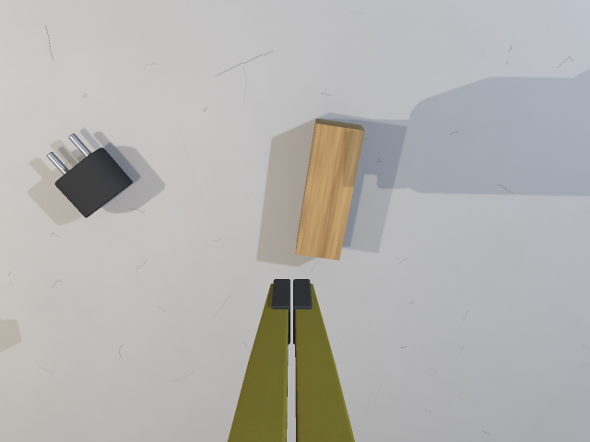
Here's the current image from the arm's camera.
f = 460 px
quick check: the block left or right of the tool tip Right
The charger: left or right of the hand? Left
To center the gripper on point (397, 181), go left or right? Right
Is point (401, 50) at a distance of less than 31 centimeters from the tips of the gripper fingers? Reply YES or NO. YES
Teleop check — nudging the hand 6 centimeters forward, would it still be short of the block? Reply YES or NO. YES
